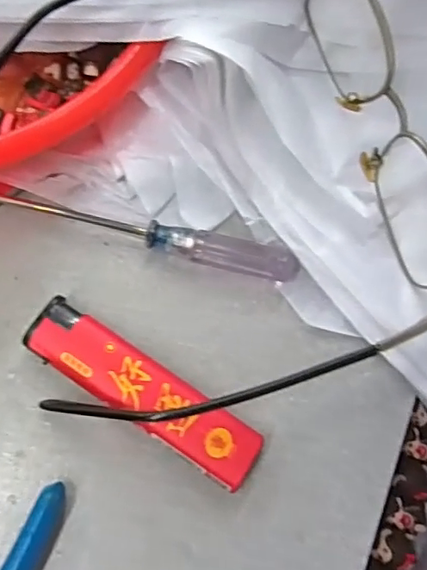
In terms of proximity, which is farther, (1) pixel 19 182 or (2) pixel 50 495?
(1) pixel 19 182

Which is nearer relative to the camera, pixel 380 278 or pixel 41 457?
pixel 41 457

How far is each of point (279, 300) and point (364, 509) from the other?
6.9 cm

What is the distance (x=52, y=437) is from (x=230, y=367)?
0.197ft

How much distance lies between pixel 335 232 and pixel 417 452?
26.5 cm

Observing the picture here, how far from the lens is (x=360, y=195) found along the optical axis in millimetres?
198

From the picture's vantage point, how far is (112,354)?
0.555 ft

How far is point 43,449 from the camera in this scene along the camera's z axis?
16.9 cm

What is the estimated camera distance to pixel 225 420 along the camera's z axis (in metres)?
0.17

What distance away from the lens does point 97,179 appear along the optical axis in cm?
19.3

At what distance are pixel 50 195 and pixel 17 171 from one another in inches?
0.56

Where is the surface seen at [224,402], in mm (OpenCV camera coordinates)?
(3, 32, 155)

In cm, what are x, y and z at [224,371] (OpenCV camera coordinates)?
(0.3, 2.8, 18.4)

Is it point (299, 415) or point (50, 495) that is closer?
point (50, 495)

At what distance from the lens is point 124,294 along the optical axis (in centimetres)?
18.7

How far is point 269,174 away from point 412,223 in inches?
2.18

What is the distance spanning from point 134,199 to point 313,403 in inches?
3.64

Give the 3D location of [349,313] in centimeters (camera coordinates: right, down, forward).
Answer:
(4.6, 0.9, 18.7)

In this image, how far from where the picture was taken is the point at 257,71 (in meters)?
0.18

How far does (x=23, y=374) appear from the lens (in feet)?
0.58

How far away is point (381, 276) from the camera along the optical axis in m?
0.19
